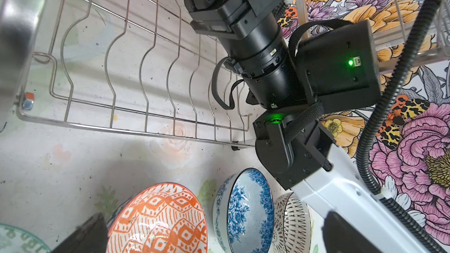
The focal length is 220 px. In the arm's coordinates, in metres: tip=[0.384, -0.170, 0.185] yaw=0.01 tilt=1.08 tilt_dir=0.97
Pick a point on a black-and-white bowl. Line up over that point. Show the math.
Black-and-white bowl: at (292, 228)
Spot straight below the gripper: (75, 206)
Offset right in the picture ≈ 0.388 m
Offset up in the picture ≈ -0.059 m
Picture right, in the arm's axes = (cos(yaw), sin(yaw)) = (cos(0.01), sin(0.01)) = (1.000, 0.010)
Picture up, in the arm's axes = (-sin(yaw), cos(yaw)) = (-0.010, 1.000)
Move = offset right * picture right + offset up * picture up = 0.388 * (1.000, 0.010) + (-0.059) * (-0.010, 1.000) = (0.389, -0.055) m
Target = tip + move = (0.384, -0.170) + (0.389, -0.055) = (0.773, -0.225) m
Length of the move = sqrt(0.389^2 + (-0.055)^2) = 0.393 m
Lined up already (within 0.02 m)? 0.393 >= 0.02, so no
